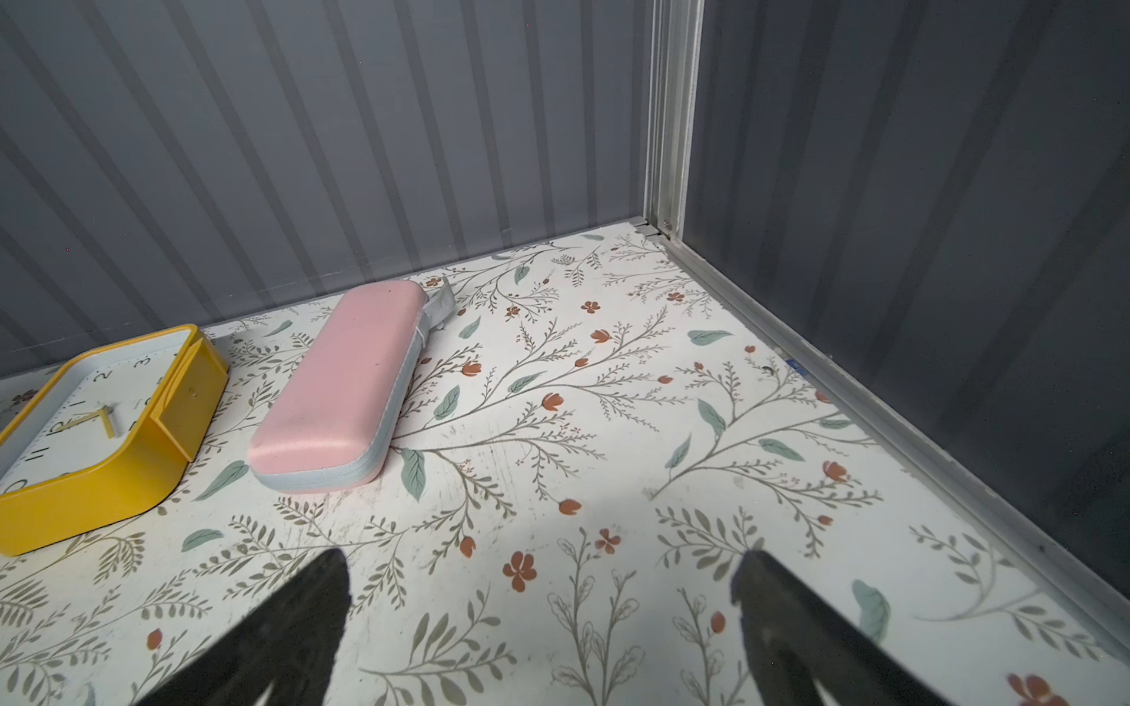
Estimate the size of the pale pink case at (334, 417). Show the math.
Physical span ≈ 17.2 cm
Opposite edges: (297, 492), (403, 280)
Apparent span = sqrt((403 - 297)^2 + (492 - 280)^2) = 237 px
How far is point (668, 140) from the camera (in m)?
0.447
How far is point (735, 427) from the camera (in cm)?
25.1
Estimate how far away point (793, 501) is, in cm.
21.2
